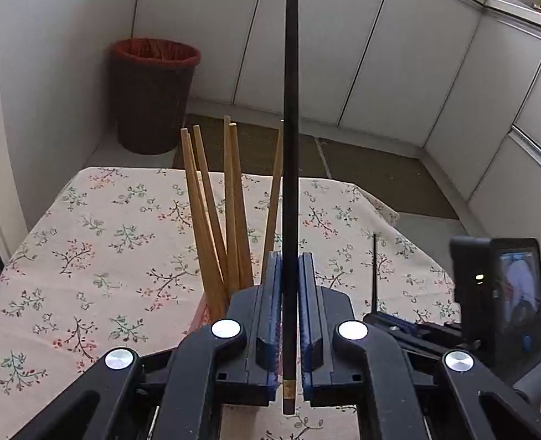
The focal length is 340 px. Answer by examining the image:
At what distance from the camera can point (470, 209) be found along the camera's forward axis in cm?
102.6

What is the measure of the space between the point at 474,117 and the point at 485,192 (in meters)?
0.279

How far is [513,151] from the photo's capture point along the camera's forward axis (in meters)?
0.827

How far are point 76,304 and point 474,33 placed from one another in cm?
141.5

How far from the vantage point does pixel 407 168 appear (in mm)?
1297

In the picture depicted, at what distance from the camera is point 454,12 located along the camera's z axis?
928 mm

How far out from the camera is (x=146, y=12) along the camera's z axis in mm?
915

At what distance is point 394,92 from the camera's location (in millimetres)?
1155

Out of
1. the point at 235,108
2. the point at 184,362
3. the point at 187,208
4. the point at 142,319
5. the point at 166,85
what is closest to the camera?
the point at 184,362

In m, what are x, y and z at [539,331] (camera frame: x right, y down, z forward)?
(0.167, 0.078, 0.159)

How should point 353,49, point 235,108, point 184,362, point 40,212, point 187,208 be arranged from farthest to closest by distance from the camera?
point 235,108, point 353,49, point 40,212, point 187,208, point 184,362

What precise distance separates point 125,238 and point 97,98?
0.653 metres

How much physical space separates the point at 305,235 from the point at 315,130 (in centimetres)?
88.6

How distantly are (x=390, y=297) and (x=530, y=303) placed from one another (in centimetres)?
27.0

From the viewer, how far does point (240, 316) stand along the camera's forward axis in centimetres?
9.1

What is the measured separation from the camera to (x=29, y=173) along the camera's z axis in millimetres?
550

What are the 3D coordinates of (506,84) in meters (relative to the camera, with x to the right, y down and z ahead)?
(0.761, -0.417, 0.843)

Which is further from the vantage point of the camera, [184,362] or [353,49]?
[353,49]

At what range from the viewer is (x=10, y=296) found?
28.7 centimetres

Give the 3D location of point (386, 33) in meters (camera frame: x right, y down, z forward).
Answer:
(0.396, -0.632, 0.997)

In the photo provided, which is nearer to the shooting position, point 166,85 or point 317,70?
point 166,85

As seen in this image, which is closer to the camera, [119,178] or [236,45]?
[119,178]

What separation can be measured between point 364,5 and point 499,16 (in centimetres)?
50.5
